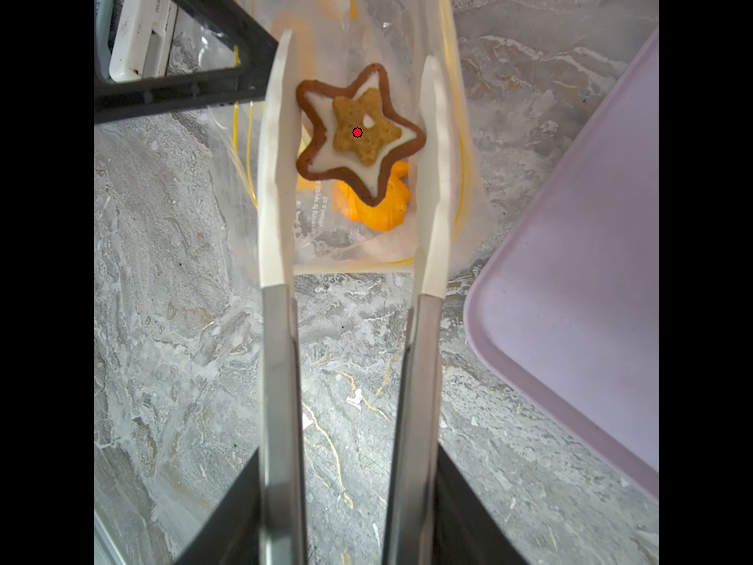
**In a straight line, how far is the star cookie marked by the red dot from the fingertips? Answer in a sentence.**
Measured from the fingertips, the star cookie marked by the red dot is 10.1 cm away.

